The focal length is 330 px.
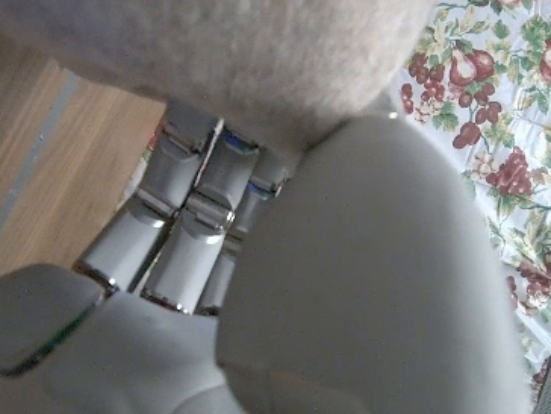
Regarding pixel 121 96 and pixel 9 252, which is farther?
pixel 121 96

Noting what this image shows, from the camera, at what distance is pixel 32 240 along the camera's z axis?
0.425 meters

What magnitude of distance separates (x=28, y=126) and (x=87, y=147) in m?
0.113

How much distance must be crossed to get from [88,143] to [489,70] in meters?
0.763

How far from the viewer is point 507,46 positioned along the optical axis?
0.730 metres

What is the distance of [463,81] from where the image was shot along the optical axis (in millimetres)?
721

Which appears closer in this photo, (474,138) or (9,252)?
(9,252)

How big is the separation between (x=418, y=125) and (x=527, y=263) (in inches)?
12.97

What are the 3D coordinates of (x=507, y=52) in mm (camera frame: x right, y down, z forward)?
(474, -289, 728)

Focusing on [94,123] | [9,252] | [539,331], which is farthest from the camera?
[539,331]

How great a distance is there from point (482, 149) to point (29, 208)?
0.789 metres

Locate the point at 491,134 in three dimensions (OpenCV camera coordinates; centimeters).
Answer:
(43.6, -13.3, 70.9)

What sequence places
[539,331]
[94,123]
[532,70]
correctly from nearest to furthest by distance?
[94,123] → [539,331] → [532,70]

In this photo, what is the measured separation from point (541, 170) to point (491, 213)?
0.127m

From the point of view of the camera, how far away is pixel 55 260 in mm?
495

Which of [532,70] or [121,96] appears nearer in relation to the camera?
[121,96]

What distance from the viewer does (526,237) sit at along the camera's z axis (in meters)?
0.688

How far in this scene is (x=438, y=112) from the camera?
0.717m

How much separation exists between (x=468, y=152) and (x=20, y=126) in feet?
2.461

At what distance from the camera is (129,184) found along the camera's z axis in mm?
632

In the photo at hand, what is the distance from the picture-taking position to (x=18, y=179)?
14.26 inches

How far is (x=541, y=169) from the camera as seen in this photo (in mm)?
702

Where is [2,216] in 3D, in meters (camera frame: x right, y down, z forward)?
(-0.304, 0.010, 0.361)
